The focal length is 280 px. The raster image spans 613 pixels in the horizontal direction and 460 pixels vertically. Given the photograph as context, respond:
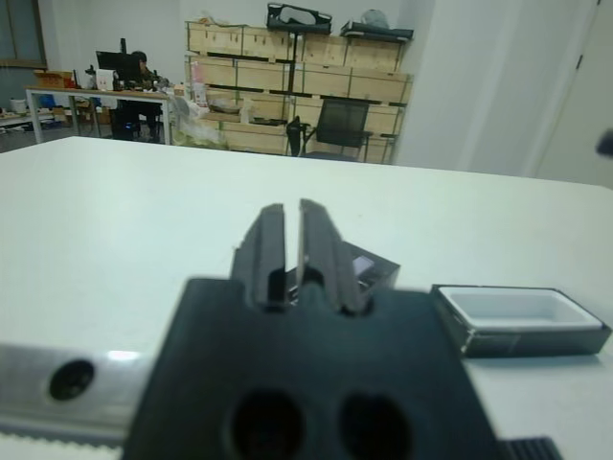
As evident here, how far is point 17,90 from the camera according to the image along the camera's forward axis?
11.567 ft

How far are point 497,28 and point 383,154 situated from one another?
1505mm

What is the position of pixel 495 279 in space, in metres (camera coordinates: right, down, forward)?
(0.199, 0.047, 0.276)

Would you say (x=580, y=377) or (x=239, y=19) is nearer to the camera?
(x=580, y=377)

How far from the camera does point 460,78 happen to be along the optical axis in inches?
108.68

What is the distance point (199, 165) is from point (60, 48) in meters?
4.65

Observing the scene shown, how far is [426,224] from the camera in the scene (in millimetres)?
387

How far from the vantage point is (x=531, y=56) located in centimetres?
259.8

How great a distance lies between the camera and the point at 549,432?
0.455 ft

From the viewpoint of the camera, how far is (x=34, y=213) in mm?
323

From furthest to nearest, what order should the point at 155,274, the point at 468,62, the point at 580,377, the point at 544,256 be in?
the point at 468,62 > the point at 544,256 > the point at 155,274 > the point at 580,377

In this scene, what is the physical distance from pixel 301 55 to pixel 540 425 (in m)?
3.56

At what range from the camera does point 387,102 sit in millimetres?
3111

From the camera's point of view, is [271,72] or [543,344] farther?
[271,72]

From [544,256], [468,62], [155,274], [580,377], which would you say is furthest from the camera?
[468,62]

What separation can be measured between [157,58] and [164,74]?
0.18 m

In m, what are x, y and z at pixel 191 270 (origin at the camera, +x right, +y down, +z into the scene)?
(-0.089, 0.034, 0.248)

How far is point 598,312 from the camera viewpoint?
23.8 cm

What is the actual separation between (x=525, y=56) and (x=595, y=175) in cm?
127.9

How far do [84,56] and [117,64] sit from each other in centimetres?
113.3

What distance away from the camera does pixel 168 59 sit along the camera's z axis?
134.89 inches

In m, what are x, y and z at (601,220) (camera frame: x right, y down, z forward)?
(0.527, -0.019, 0.463)

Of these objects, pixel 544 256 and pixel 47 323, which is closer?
pixel 47 323
